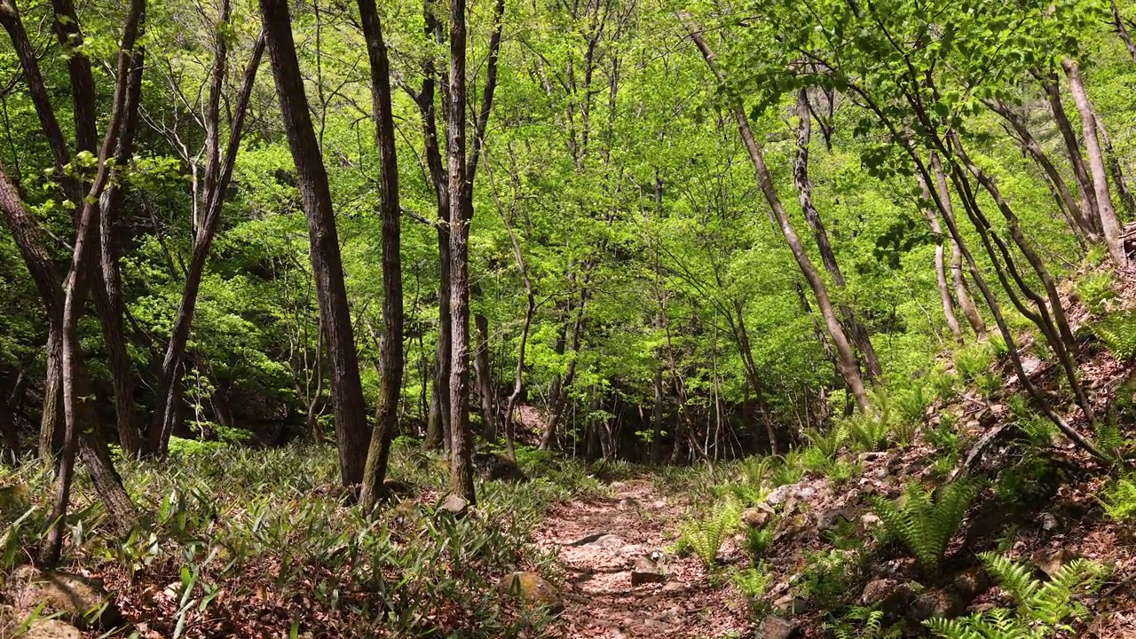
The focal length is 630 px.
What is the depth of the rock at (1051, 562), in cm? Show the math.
Edge pixels: (1031, 560), (1077, 555)
Actual size ≈ 28.9 cm
Size in the image = √((1077 − 1031)² + (560 − 555)²) = 46 px
Depth = focal length × actual size / size in the image = 630 × 28.9 / 46 = 395.8 cm
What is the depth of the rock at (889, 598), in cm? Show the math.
Edge pixels: (862, 590), (913, 599)
Actual size ≈ 36.0 cm
Size in the image = √((913 − 862)² + (599 − 590)²) = 52 px
Depth = focal length × actual size / size in the image = 630 × 36.0 / 52 = 436.2 cm
